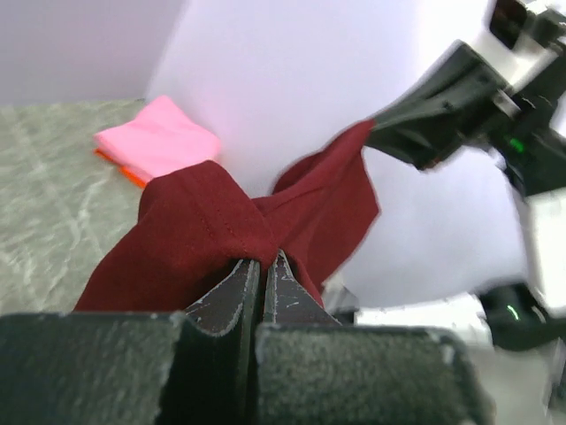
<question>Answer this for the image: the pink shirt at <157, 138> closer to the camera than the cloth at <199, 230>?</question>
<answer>No</answer>
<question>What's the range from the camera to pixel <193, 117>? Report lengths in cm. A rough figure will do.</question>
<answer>About 92 centimetres</answer>
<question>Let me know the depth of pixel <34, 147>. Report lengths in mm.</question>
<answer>About 625 millimetres</answer>
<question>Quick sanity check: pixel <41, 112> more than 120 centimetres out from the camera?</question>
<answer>No</answer>
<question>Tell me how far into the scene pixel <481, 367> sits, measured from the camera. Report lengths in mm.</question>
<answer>About 913 millimetres</answer>
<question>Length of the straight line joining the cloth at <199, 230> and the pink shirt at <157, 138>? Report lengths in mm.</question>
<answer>About 723 millimetres</answer>
